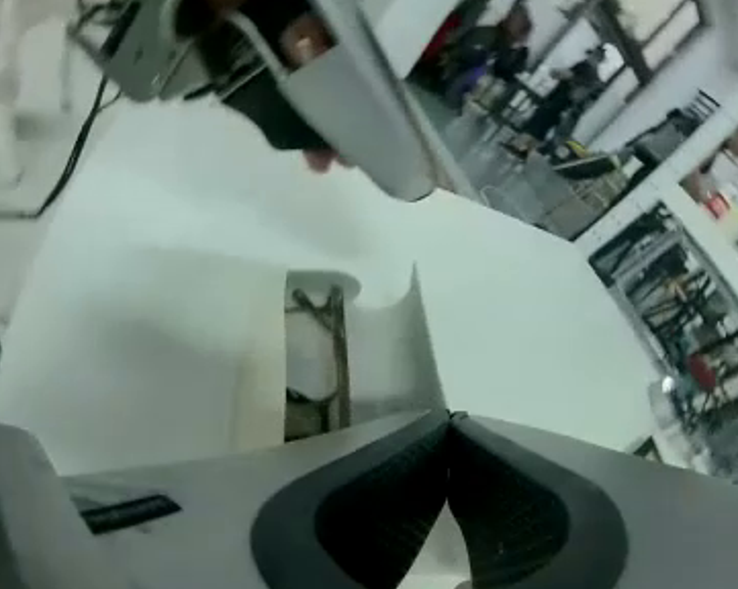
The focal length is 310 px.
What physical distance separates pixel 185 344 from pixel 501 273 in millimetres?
318

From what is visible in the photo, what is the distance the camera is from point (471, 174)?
1888 millimetres

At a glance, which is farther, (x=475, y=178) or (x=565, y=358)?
(x=475, y=178)

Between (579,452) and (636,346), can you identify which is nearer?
(579,452)

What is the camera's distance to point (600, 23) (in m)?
2.365

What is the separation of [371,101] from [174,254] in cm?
13.9

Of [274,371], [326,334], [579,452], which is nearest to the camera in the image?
[579,452]

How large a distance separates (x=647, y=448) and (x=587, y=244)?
0.506m

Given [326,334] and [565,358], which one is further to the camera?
[565,358]

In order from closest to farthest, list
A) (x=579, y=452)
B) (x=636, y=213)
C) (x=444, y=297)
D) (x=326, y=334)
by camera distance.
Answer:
(x=579, y=452) < (x=326, y=334) < (x=444, y=297) < (x=636, y=213)

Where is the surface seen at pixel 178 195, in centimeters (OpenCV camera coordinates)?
(-12.7, -6.0, 19.1)

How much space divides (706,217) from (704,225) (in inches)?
0.69

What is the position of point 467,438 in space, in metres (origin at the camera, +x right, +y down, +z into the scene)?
(0.029, 0.046, 0.091)

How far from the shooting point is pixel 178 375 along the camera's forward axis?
5.40 inches

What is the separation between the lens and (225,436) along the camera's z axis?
0.132 m

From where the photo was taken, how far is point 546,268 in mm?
425

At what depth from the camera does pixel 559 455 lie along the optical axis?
0.063 meters

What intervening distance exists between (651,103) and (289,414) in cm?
601.0

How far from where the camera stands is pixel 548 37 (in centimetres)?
264.6

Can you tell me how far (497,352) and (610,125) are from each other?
18.950 ft

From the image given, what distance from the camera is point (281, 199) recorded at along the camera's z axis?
235 mm

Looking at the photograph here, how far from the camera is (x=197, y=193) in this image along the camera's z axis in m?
0.199

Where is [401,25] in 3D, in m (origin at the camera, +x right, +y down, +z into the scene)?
(0.148, -2.300, 2.087)
